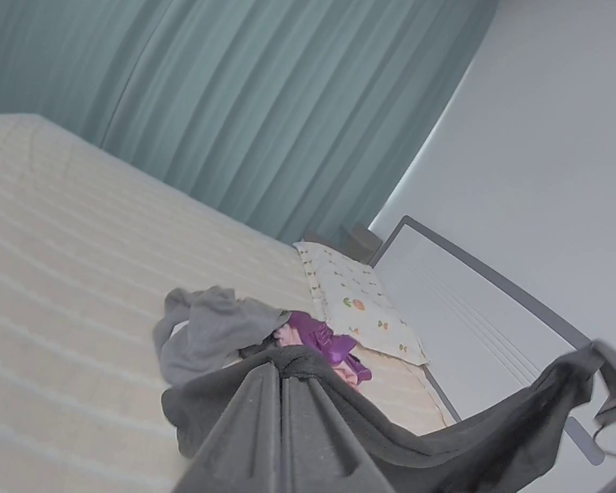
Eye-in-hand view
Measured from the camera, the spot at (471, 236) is 42.5 inches away.
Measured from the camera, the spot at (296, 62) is 52.7 inches away.
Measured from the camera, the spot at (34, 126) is 31.3 inches away.
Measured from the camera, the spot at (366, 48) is 54.1 inches away.
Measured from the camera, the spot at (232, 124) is 55.5 inches away.
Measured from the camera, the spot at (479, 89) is 53.2 inches away.
